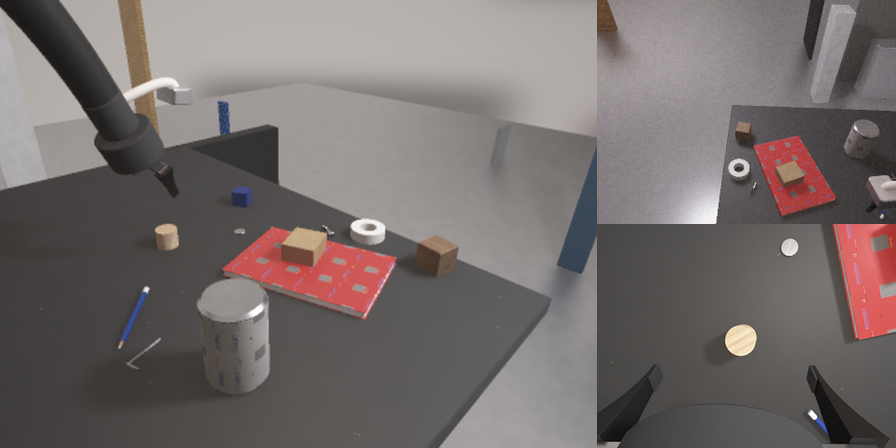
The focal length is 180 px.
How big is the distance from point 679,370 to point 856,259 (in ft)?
0.891

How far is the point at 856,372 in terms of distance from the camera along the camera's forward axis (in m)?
0.241

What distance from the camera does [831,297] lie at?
0.234 m

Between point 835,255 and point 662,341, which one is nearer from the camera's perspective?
point 835,255

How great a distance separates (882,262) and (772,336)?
0.508 feet

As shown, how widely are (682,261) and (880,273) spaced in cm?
24.8

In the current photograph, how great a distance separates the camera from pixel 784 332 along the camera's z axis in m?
0.244

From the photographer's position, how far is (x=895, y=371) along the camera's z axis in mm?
236

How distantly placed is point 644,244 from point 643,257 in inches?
0.68

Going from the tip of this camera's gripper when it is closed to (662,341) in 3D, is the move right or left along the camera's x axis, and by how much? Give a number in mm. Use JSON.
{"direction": "left", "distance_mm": 112}

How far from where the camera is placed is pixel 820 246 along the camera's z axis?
0.228 metres

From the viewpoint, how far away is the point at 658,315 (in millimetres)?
257

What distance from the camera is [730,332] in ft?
0.715

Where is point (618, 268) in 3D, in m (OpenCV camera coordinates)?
(-0.180, -0.095, 0.255)

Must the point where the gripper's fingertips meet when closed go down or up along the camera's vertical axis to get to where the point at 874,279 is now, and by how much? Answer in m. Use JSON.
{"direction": "up", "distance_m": 0.092}

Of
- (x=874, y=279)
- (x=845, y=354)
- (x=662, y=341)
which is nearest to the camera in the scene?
(x=874, y=279)

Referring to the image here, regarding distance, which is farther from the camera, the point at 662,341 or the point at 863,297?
the point at 662,341

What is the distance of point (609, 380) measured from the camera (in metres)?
0.275

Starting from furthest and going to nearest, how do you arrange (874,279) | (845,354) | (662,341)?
(662,341) → (845,354) → (874,279)

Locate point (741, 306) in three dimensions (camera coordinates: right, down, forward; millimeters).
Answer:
(-7, -39, 245)

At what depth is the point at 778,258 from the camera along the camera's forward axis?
0.769 ft

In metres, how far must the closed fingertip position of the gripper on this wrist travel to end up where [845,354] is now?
0.177

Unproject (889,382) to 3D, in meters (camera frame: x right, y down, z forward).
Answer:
(0.188, 0.060, 0.238)

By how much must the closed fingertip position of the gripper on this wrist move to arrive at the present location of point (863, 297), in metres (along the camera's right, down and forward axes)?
(0.150, -0.072, 0.089)

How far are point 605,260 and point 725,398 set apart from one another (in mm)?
259
